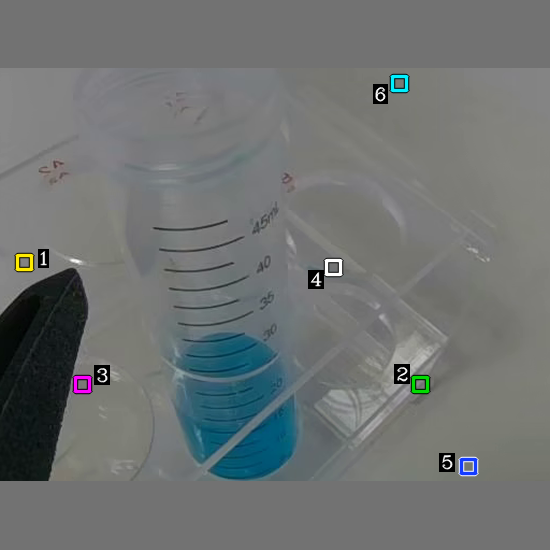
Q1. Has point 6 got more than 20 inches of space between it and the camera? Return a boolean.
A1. False

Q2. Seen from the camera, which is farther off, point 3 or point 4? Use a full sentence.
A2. Comparing point 3 with point 4, the object at greater depth is point 4.

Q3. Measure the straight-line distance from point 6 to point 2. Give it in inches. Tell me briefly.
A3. The 3D distance between point 6 and point 2 comes to 5.9 inches.

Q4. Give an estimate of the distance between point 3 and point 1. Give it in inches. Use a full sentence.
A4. In the real scene, point 3 and point 1 are separated by 2.0 inches, point to point.

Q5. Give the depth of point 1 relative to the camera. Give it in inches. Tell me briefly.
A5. The camera is separated from point 1 by 9.1 inches.

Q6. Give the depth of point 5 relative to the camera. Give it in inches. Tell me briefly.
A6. The camera depth at point 5 is 8.1 inches.

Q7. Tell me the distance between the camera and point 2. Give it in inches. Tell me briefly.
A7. Point 2 lies at roughly 8.7 inches from the camera.

